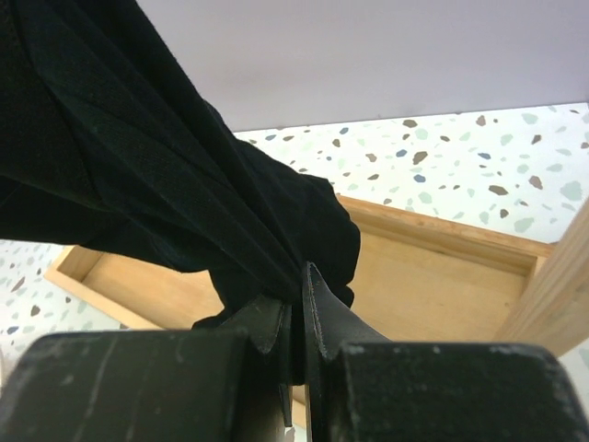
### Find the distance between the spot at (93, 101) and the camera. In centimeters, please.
It's about 8.1 centimeters away.

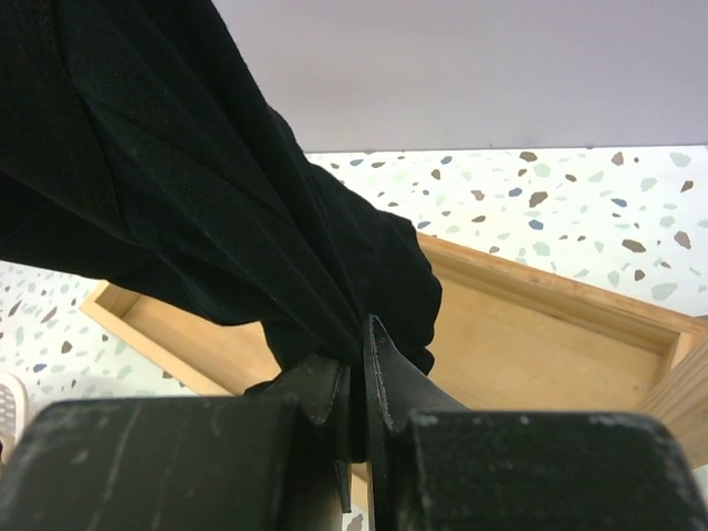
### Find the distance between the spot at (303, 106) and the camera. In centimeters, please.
It's about 55.9 centimeters away.

